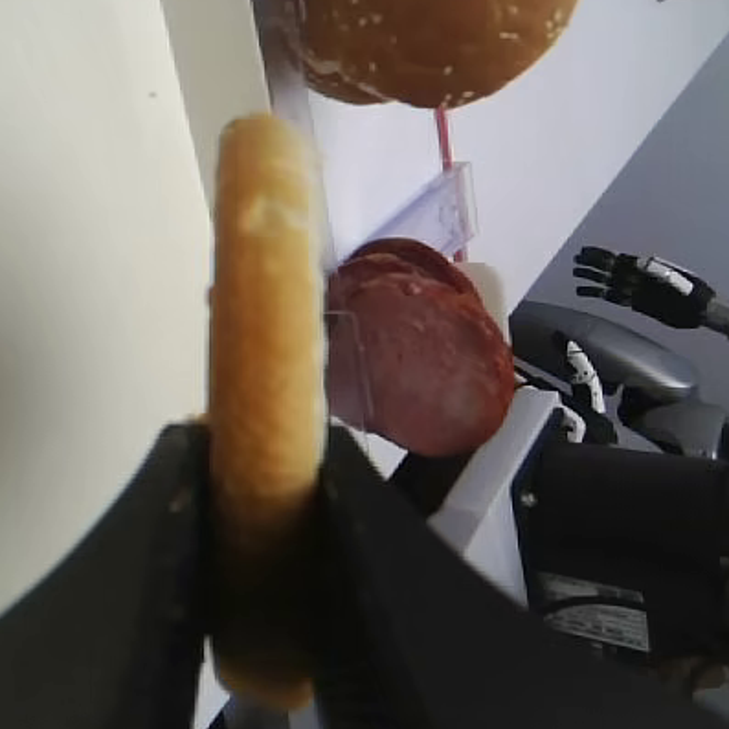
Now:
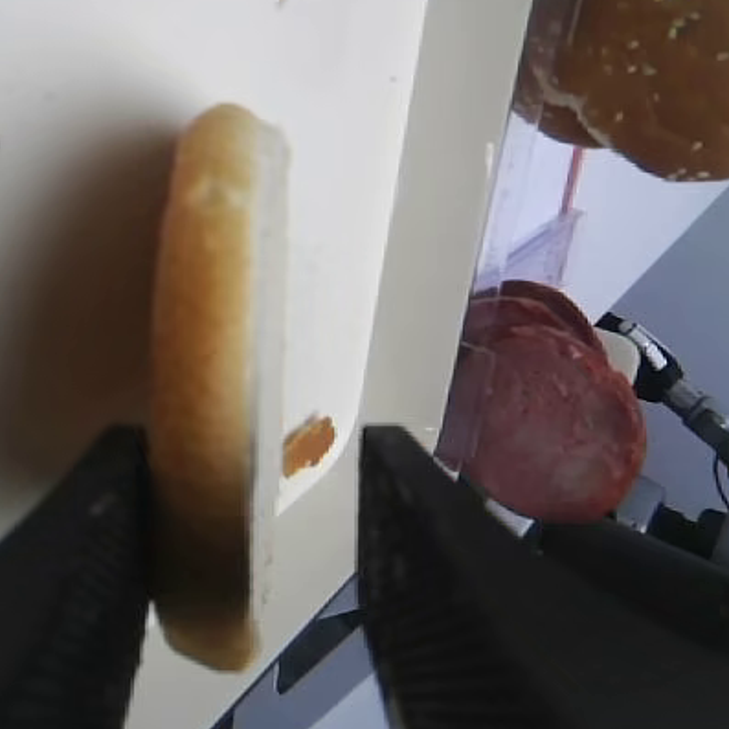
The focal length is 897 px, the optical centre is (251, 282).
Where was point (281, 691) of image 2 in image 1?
hidden
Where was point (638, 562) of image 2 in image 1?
[629, 477]
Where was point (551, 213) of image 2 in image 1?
[435, 172]
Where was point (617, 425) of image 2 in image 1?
[476, 343]
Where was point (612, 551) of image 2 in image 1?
[602, 474]
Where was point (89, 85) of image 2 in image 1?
out of view
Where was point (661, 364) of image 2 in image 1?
[688, 288]
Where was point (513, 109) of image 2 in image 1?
[272, 88]
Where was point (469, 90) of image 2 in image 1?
[227, 85]
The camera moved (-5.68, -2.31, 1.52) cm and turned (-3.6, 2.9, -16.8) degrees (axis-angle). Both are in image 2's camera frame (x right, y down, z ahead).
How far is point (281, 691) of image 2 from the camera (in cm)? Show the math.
Same point in image 1: hidden, so can't triangulate
Estimated depth ≈ 45.1 cm
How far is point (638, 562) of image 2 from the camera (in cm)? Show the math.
Same point in image 1: (629, 477)
Lens distortion: small
Without the rotation = (629, 477) rotated by (3.6, -2.9, 16.8) degrees = (511, 507)
Shift in x = 511 - 638 = -127 px
Pixels from centre = 511 - 251 = 260 px
Depth = (focal length * move right - pixels from centre * move ahead) / shift = (897 * (-5.68) - 260 * 1.52) / (-127) = (-5094.96 - 395.2) / (-127) = -5490.16 / (-127) = 43.2 cm
